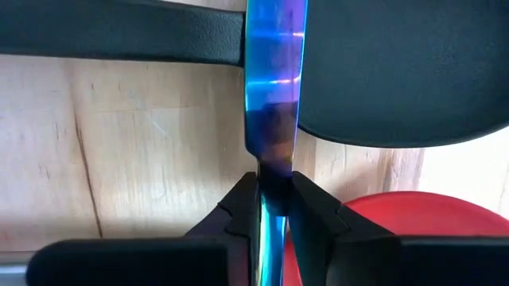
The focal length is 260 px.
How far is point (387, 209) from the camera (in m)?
0.117
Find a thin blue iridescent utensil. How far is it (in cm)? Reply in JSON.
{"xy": [276, 16], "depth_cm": 7.6}
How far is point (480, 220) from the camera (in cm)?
11.7
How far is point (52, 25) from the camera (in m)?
0.066
